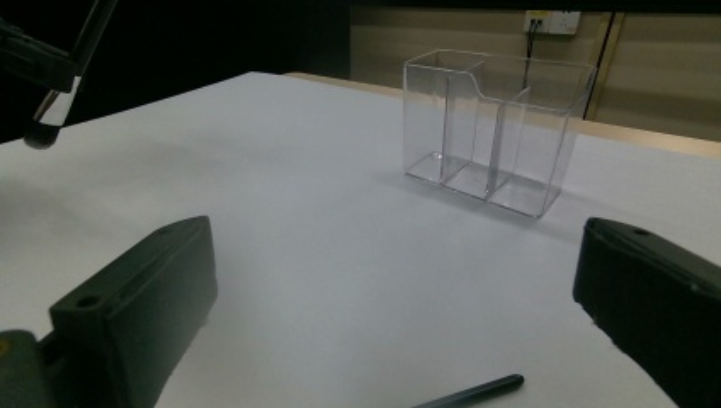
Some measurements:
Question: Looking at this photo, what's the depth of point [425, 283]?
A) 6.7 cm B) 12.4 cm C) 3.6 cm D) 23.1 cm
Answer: D) 23.1 cm

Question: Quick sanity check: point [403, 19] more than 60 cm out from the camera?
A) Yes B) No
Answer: A) Yes

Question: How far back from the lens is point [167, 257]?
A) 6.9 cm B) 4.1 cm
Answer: A) 6.9 cm

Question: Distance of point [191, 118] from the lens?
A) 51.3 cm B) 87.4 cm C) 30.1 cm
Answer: A) 51.3 cm

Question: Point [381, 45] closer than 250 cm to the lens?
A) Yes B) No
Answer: A) Yes

